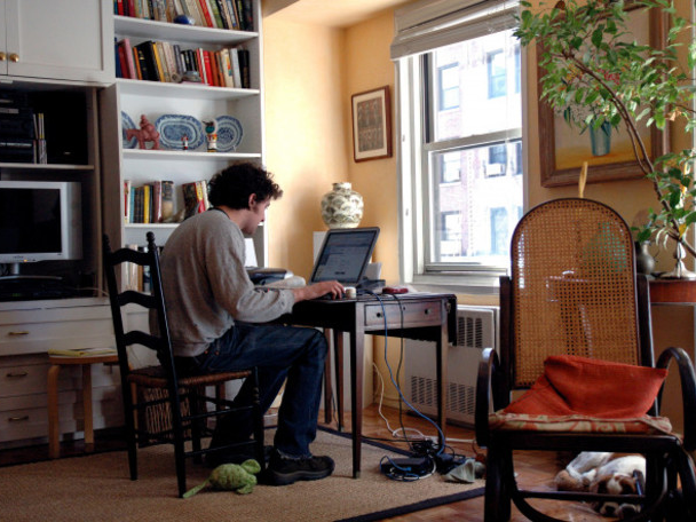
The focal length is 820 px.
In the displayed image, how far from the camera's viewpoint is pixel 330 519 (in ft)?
8.81

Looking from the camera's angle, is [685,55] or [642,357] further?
[685,55]

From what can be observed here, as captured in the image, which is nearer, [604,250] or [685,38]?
[604,250]

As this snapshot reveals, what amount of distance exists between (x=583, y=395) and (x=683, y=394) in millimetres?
281

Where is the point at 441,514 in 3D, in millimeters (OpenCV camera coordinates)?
(311, 844, 2745)

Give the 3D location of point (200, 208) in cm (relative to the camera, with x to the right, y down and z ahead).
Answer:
(-79, -28, 441)

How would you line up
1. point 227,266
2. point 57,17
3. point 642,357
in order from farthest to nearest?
point 57,17
point 227,266
point 642,357

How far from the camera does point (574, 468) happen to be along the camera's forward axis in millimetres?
3034

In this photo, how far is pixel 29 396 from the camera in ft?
12.6

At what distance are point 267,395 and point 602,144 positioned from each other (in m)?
1.76

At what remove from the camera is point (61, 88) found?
4.21 meters

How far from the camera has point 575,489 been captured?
2.85 meters

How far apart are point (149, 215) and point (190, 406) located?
1.32m

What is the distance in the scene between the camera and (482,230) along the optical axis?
4342mm

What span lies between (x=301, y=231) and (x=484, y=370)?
2823 mm

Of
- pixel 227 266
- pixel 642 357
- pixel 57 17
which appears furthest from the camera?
pixel 57 17

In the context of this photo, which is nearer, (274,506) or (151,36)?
(274,506)

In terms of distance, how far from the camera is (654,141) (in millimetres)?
3298

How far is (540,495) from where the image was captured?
226 cm

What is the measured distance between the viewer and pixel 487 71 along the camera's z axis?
4.28 meters

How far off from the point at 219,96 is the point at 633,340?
9.60ft

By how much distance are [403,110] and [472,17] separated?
72cm

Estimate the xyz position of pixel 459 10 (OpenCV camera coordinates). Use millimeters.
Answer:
(568, -1272, 4193)
